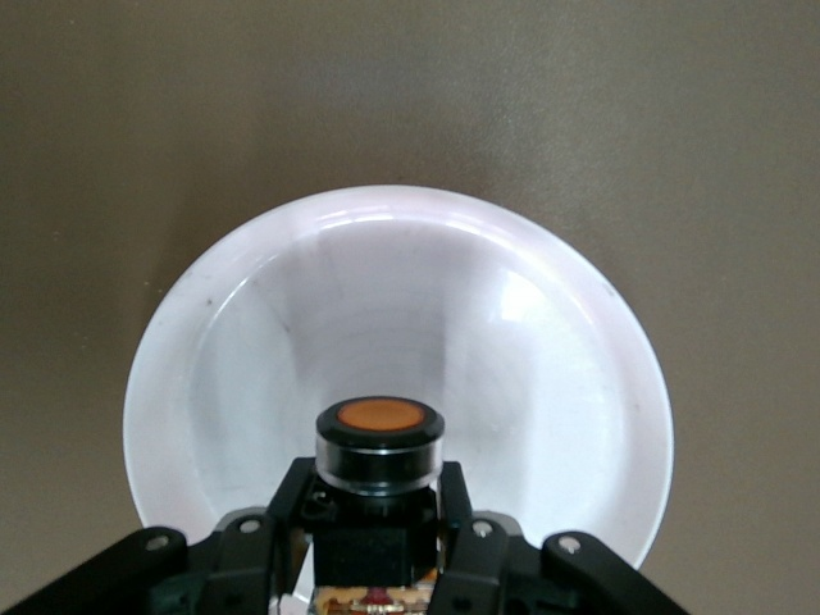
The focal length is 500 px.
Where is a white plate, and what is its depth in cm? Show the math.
Position in the image: (428, 295)
Edges: (136, 355), (662, 383)
Size in pixels = sqrt((662 - 136)**2 + (383 - 355)**2) = 527 px
Actual size ~ 17.1 cm
Distance from the camera = focal length * actual size / size in pixels = 500 * 17.1 / 527 = 16.2 cm
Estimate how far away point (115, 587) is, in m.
0.096
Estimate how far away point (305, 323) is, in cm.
17.3
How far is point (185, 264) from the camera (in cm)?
17.5
